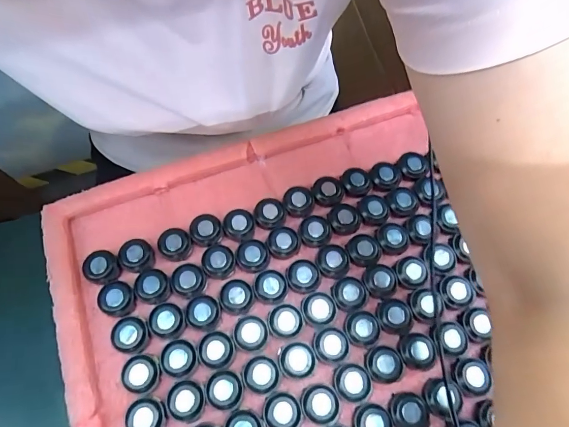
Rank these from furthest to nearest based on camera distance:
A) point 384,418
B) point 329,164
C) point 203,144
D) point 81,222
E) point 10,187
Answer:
point 10,187, point 203,144, point 329,164, point 81,222, point 384,418

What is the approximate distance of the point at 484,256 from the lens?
198mm

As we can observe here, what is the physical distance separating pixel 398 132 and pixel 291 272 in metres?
0.20

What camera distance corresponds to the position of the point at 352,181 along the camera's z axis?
373mm

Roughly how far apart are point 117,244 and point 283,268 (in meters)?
0.15

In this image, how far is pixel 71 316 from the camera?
302 mm

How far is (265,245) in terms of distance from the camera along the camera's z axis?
339mm

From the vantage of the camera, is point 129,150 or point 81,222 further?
point 129,150

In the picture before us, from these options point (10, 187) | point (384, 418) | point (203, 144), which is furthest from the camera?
point (10, 187)

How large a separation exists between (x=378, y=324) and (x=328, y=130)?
197mm

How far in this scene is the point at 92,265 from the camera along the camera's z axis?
0.32 metres

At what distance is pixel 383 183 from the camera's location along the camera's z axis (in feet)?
1.24

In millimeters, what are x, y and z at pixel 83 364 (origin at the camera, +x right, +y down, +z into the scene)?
(-157, 118, 291)

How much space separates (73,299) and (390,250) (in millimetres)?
277

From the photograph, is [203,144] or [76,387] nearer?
[76,387]

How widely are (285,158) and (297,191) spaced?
0.150 ft

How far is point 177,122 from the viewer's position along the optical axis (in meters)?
0.33

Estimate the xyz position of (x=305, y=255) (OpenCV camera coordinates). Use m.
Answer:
(0.019, 0.039, 0.354)

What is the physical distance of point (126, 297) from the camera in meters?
0.31

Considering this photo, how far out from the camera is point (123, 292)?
312 millimetres

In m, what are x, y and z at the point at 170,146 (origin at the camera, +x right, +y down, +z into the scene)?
(-0.136, -0.079, 0.447)

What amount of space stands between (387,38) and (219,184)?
0.63 metres

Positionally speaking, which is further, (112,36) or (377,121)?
(377,121)
